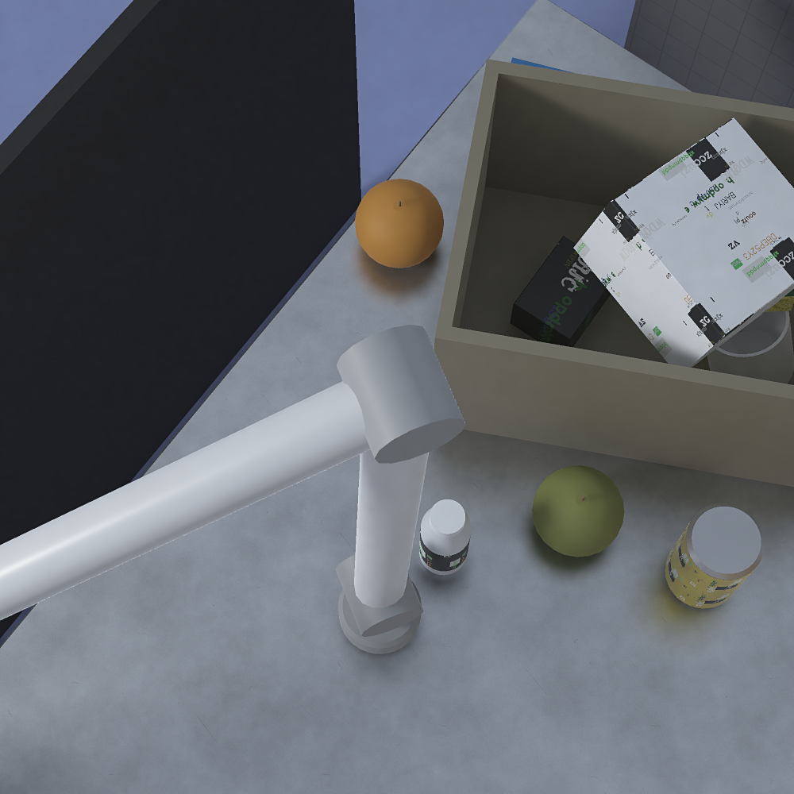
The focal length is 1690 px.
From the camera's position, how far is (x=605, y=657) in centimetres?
150.1

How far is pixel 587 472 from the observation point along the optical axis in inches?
58.65

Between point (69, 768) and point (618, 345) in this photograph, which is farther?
point (618, 345)

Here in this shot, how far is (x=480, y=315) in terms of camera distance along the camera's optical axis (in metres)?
1.605

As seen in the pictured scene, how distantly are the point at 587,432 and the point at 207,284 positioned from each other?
0.809 m

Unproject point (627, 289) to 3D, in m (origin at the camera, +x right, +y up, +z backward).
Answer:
(0.192, 0.090, -1.413)

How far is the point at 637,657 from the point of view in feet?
4.925

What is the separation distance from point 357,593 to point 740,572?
317 mm

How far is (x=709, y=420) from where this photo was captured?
1.429 meters

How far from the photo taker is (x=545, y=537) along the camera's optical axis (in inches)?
58.74

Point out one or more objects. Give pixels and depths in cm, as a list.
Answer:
- can (714, 555): 140.7 cm
- box (560, 298): 155.7 cm

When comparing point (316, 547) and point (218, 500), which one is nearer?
point (218, 500)

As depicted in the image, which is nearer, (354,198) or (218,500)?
(218,500)

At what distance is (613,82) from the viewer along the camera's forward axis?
144.2 centimetres

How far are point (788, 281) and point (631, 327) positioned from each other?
244 millimetres

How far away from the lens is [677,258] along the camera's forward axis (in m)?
1.360

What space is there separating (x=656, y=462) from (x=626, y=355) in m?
0.107

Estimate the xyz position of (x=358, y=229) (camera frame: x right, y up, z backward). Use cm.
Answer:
(-3.6, 15.7, -158.2)
